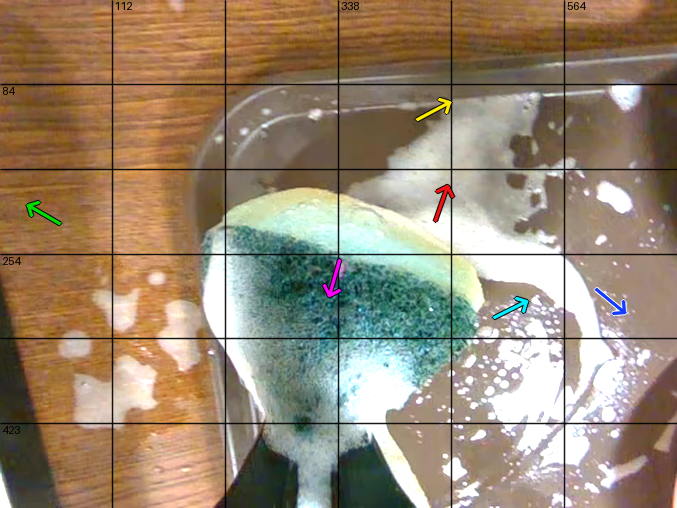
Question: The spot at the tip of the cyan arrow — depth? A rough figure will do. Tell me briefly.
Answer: About 9 inches.

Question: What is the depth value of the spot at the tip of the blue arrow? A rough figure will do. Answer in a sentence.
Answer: The camera is 9 inches from the spot at the tip of the blue arrow.

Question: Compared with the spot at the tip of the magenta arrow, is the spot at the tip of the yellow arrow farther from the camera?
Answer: yes

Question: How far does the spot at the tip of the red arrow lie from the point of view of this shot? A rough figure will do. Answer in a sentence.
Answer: That's 8 inches.

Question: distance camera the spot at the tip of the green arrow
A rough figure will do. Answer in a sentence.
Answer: I'd estimate 7 inches.

